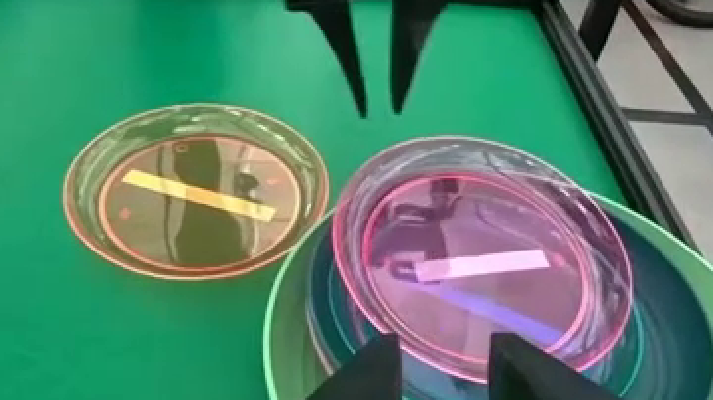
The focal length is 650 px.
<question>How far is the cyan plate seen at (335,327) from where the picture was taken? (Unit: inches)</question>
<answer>11.3 inches</answer>
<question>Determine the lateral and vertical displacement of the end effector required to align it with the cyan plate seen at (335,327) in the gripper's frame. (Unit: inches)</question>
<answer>1.2 inches left and 3.1 inches down</answer>
